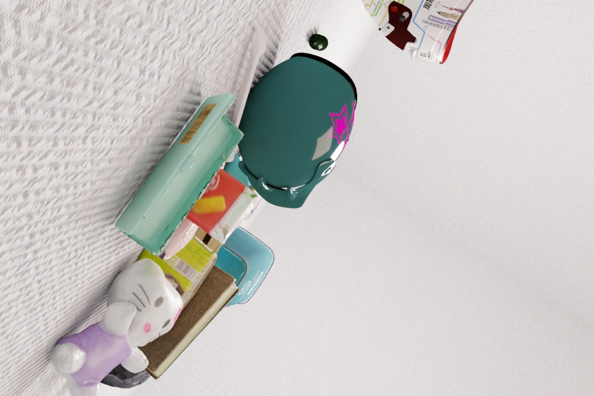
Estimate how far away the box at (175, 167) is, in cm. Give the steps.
Endpoints: (235, 96), (132, 240)
Physical span ≈ 20.0 cm
Span in pixels = √((235 − 132)² + (240 − 96)²) = 177 px
Focal length ≈ 540 px
Depth = focal length × physical span / span in pixels = 540 × 20.0 / 177 = 61.0 cm
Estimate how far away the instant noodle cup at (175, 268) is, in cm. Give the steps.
Endpoints: (143, 250), (191, 298)
Physical span ≈ 11.3 cm
Span in pixels = √((191 − 143)² + (298 − 250)²) = 68 px
Depth = focal length × physical span / span in pixels = 540 × 11.3 / 68 = 89.7 cm
